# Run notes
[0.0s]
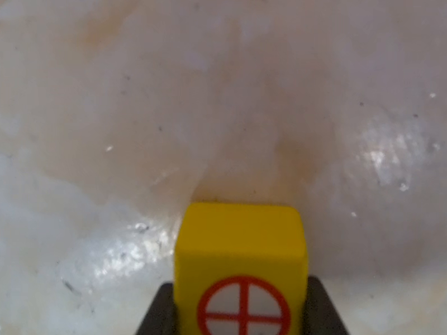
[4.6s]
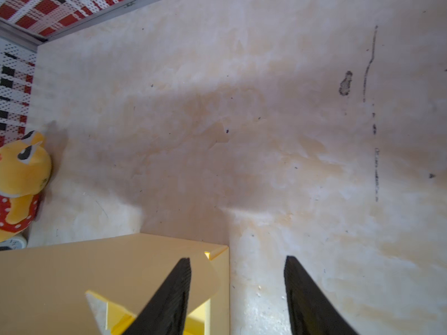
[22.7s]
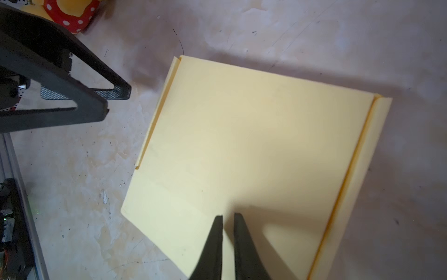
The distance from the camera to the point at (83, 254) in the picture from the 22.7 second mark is 212 millimeters.
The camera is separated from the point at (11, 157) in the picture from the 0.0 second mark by 104 millimeters.
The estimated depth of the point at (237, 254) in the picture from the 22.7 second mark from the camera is 73 millimeters.
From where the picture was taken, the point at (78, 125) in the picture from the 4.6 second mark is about 397 millimeters away.
